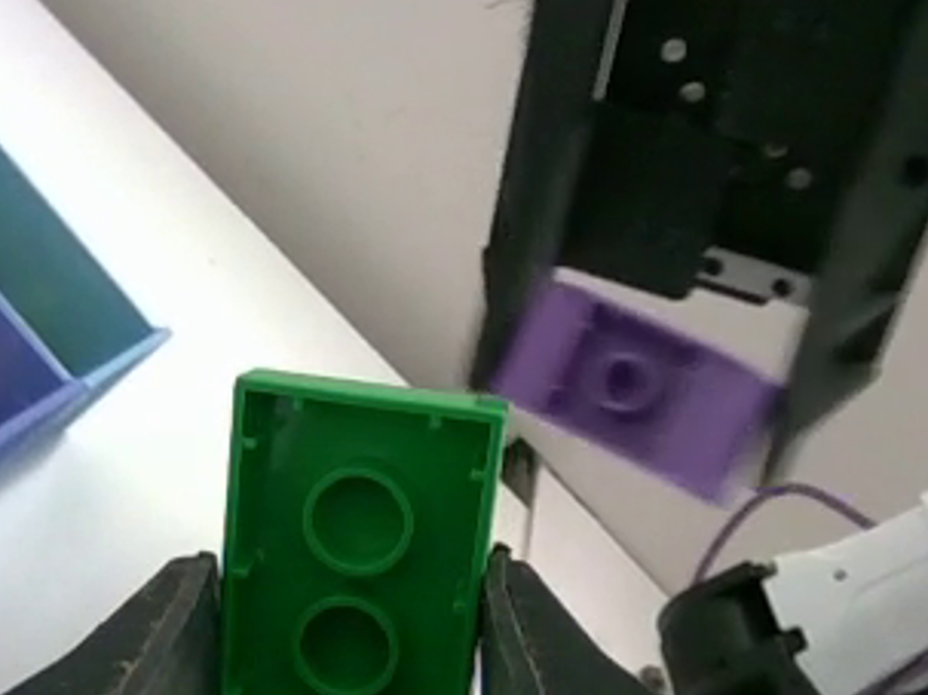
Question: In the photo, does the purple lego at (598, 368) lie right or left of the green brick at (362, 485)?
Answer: Right

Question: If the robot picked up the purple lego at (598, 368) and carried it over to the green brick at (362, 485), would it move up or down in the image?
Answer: Down

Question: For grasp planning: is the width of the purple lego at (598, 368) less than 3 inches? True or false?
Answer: True

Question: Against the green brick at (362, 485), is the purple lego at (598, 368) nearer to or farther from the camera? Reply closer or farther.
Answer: Farther

